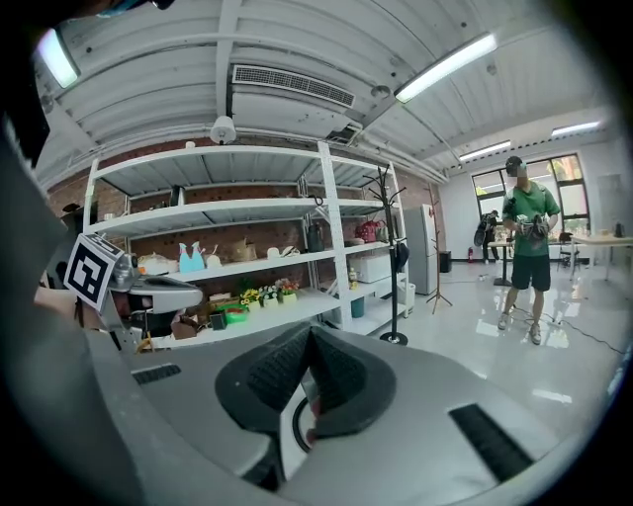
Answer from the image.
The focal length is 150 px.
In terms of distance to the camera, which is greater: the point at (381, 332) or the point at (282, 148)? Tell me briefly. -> The point at (381, 332) is farther.
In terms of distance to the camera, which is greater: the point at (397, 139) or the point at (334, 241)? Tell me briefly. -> The point at (397, 139) is farther.
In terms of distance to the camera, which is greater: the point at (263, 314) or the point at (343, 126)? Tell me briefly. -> The point at (343, 126) is farther.
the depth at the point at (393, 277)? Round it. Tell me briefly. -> It's roughly 1.3 m from the lens.
